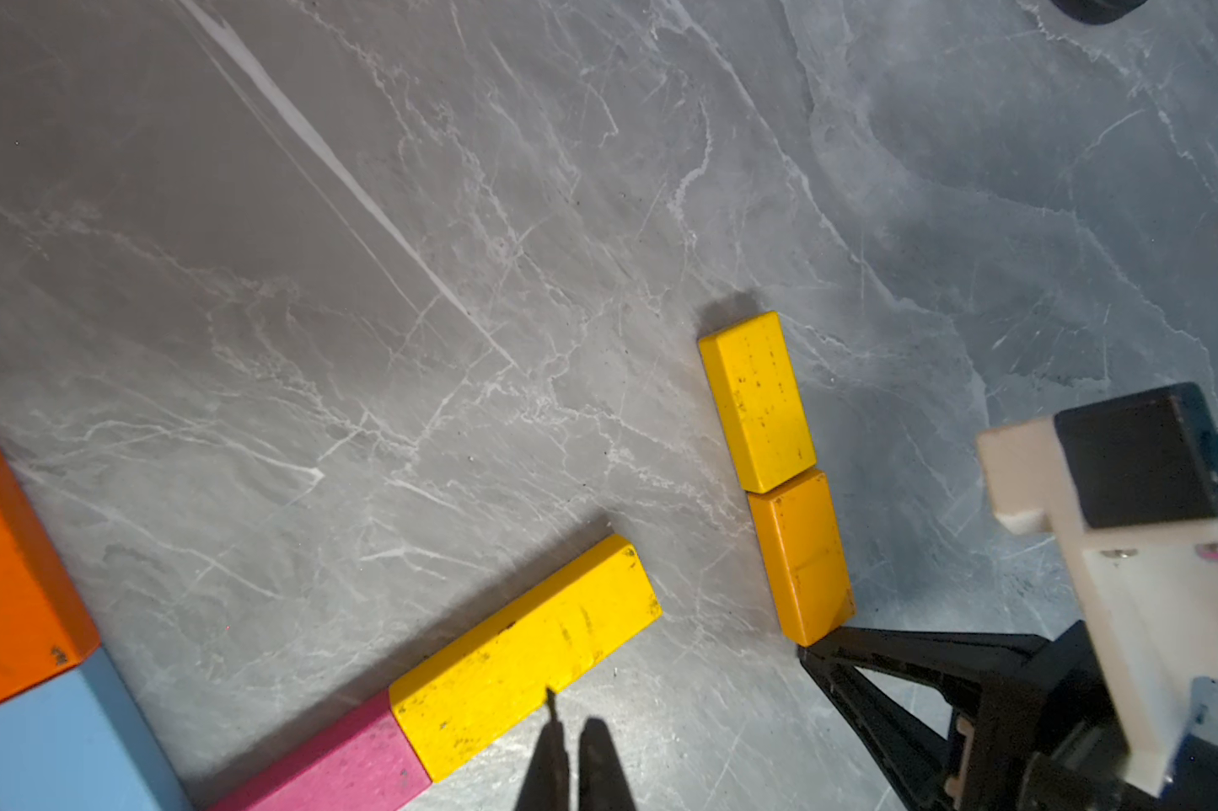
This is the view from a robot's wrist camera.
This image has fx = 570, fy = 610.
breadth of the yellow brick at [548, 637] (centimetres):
3.0
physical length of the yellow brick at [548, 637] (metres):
0.090
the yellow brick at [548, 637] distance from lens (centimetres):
19.0
